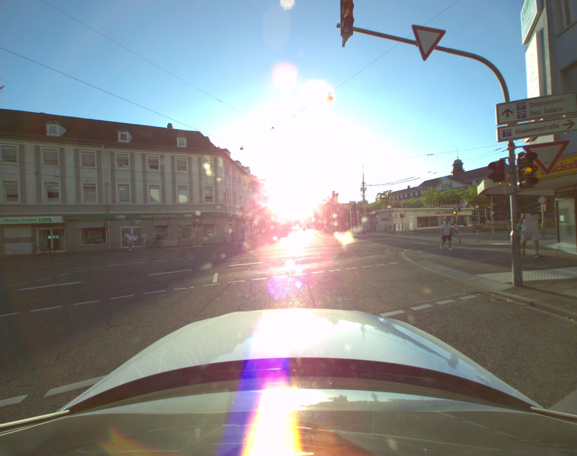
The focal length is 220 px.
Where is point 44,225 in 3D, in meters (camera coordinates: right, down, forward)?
(-25.91, -0.11, 22.56)

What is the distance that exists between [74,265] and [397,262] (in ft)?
54.1

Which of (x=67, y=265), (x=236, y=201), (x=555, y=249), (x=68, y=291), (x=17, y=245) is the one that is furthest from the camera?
(x=236, y=201)

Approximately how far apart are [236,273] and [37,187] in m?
27.2

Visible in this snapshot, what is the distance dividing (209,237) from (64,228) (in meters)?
13.8

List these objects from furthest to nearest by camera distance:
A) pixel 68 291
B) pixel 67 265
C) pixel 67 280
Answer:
pixel 67 265 > pixel 67 280 > pixel 68 291

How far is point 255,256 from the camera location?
12.0m

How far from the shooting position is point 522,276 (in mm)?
5690

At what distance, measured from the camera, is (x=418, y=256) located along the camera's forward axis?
33.2ft

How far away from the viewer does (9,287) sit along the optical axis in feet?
23.9

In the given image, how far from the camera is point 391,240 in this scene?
18816mm

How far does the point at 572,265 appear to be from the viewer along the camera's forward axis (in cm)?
619

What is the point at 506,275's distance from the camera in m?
5.78

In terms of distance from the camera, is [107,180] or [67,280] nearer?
[67,280]

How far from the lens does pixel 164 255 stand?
15.3 meters

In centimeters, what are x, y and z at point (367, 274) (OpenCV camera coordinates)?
(236, 147, 677)

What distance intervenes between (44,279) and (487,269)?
15.5 m

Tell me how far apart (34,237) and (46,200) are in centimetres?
363

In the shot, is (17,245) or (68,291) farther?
(17,245)

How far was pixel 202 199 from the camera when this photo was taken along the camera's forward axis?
2635 centimetres

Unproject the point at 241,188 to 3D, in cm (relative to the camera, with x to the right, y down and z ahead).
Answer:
(-837, -620, 3564)

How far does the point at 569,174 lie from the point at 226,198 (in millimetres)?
26309

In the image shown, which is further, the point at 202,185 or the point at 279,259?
the point at 202,185
